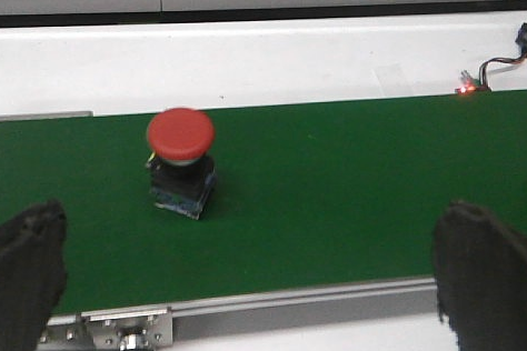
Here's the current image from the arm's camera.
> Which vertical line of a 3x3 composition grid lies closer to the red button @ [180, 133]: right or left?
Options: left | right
left
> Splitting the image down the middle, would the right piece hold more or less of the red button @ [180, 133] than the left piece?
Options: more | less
less
